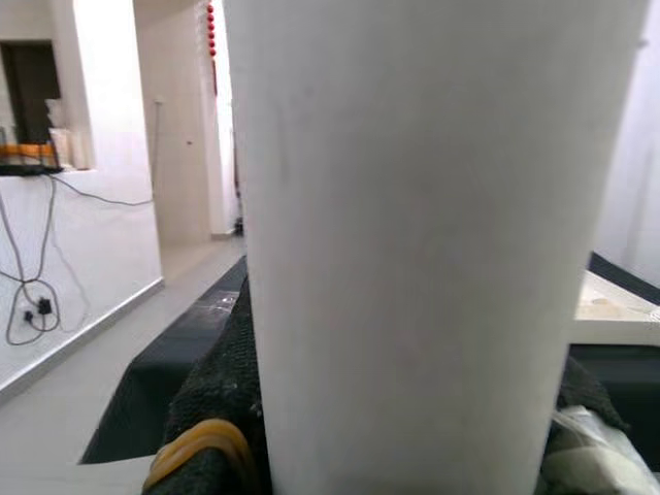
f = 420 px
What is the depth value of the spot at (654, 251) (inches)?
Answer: 31.0 inches
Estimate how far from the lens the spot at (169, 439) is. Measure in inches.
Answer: 2.4 inches
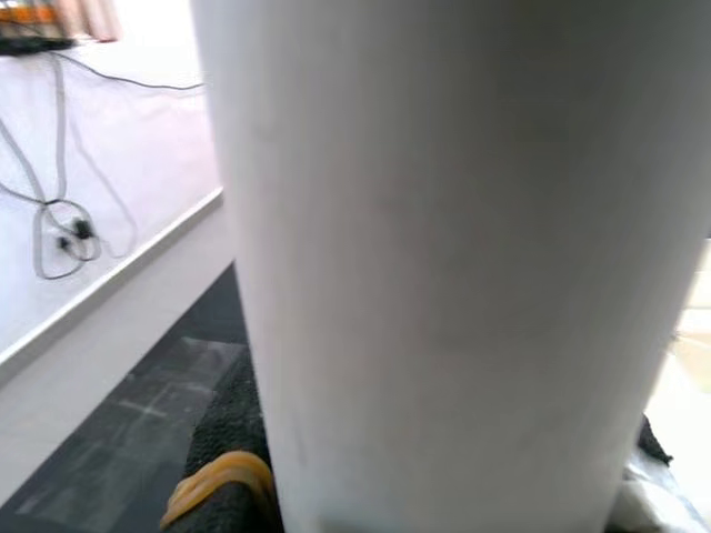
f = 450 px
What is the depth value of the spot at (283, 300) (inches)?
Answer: 2.1 inches
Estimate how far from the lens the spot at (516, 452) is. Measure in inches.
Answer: 2.2 inches
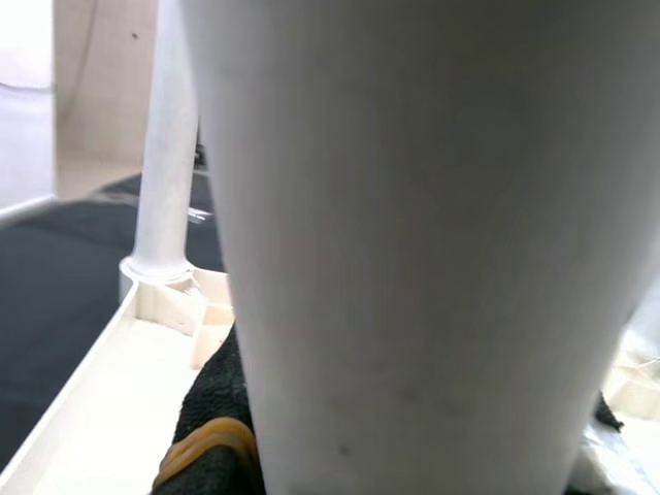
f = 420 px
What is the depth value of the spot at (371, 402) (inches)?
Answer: 2.3 inches
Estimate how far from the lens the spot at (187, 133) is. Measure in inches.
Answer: 13.0 inches
